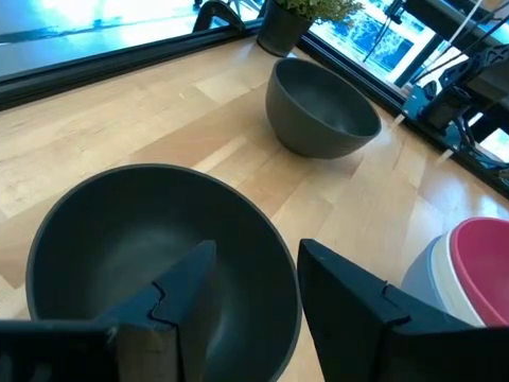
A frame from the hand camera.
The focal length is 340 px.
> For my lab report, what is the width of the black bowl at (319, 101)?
130mm
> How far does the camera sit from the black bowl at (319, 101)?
491mm
